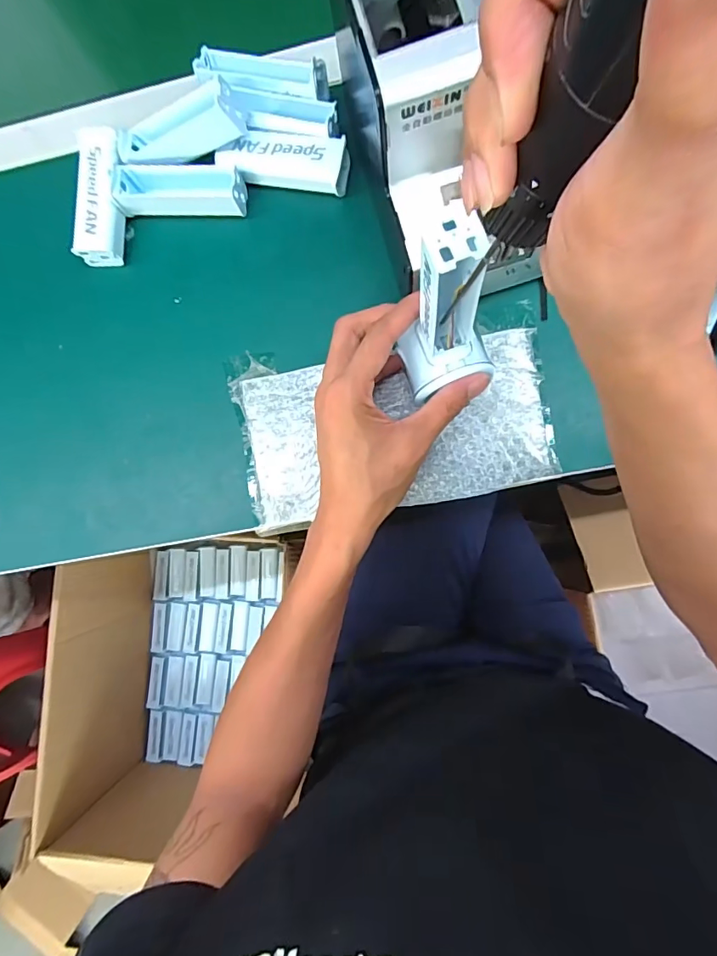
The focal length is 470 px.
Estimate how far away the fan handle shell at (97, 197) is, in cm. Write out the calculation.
Edge pixels: (104, 126), (97, 267)
Real size ~ 11.5 cm
Size in pixels = sqrt((104 - 97)**2 + (267 - 126)**2) = 141 px
Distance from the camera = focal length * real size / size in pixels = 470 * 11.5 / 141 = 38.3 cm
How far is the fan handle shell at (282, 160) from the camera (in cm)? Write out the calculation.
Edge pixels: (214, 160), (350, 167)
Real size ~ 10.7 cm
Size in pixels = sqrt((350 - 214)**2 + (167 - 160)**2) = 136 px
Distance from the camera = focal length * real size / size in pixels = 470 * 10.7 / 136 = 37.0 cm
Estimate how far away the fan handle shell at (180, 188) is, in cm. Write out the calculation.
Edge pixels: (112, 191), (247, 191)
Real size ~ 10.9 cm
Size in pixels = 247 - 112 = 135 px
Distance from the camera = focal length * real size / size in pixels = 470 * 10.9 / 135 = 37.9 cm
